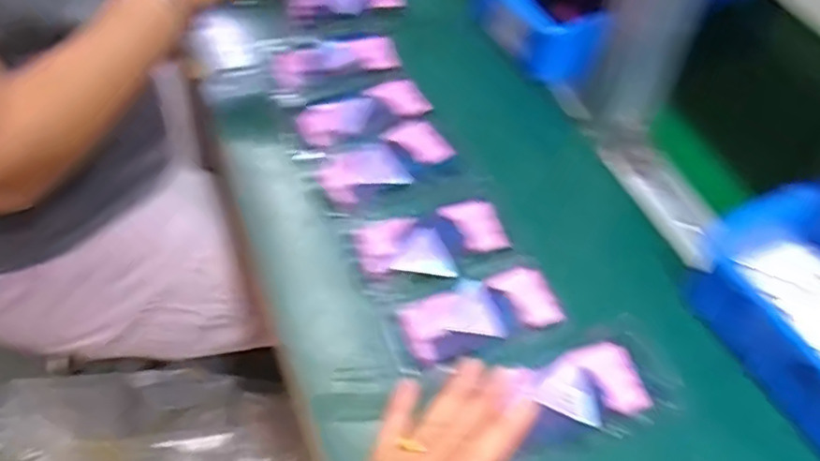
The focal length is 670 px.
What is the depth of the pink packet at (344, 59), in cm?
61.6
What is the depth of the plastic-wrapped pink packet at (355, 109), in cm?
58.2
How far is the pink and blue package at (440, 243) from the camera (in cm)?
49.7
